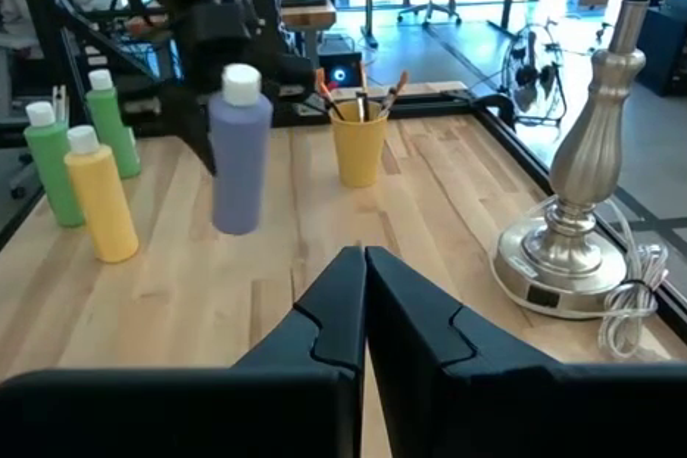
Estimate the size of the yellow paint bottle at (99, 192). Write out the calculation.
True size ≈ 16.1 cm
Edges: (78, 127), (122, 259)
Size in the image = √((122 − 78)² + (259 − 127)²) = 139 px
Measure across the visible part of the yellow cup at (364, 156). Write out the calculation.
True size ≈ 12.1 cm
Edges: (355, 102), (369, 186)
Size in the image = √((369 − 355)² + (186 − 102)²) = 85 px
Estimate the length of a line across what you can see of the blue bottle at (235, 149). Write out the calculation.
True size ≈ 4.4 cm
Edges: (214, 149), (267, 149)
Size in the image = 267 − 214 = 53 px
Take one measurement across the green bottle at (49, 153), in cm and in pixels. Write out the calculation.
True size ≈ 16.6 cm
Edges: (40, 101), (62, 226)
Size in the image = √((62 − 40)² + (226 − 101)²) = 127 px
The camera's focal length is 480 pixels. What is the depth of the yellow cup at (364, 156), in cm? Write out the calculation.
Distance from the camera = focal length × true size ÷ size in the image = 480 × 12.1 ÷ 85 = 68.3 cm
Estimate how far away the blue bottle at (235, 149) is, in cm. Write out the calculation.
Distance from the camera = focal length × true size ÷ size in the image = 480 × 4.4 ÷ 53 = 39.8 cm
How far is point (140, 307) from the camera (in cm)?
50.4
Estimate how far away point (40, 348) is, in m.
0.460
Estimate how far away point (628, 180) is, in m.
2.242
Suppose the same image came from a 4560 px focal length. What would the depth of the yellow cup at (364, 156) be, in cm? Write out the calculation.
Distance from the camera = focal length × true size ÷ size in the image = 4560 × 12.1 ÷ 85 = 649.1 cm
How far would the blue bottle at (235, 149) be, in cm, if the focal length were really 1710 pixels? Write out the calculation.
Distance from the camera = focal length × true size ÷ size in the image = 1710 × 4.4 ÷ 53 = 142.0 cm
